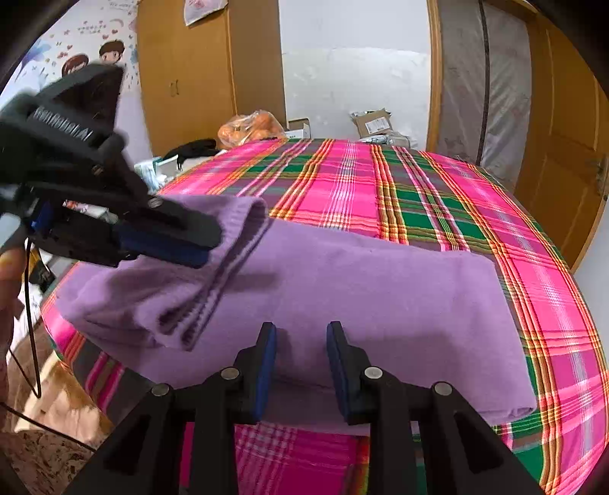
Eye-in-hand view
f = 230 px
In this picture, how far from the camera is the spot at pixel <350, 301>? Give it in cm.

about 14.7 centimetres

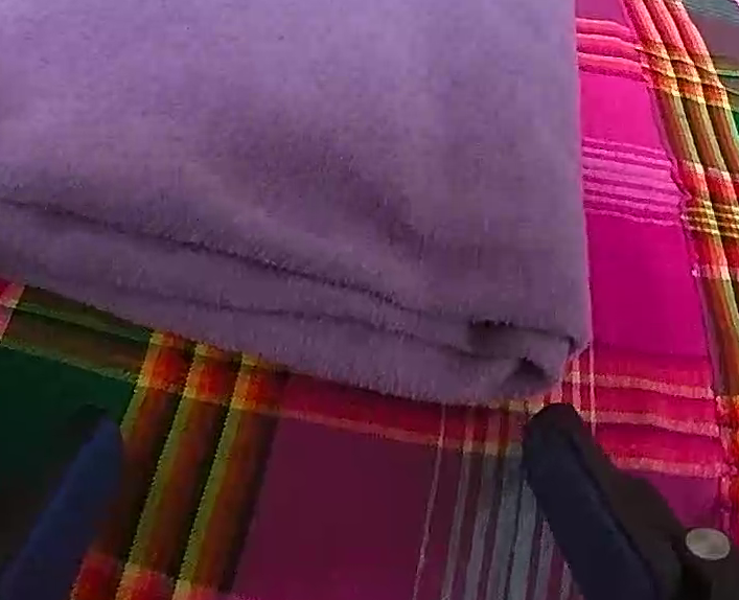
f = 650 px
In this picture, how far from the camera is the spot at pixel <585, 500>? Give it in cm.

about 9.0 centimetres

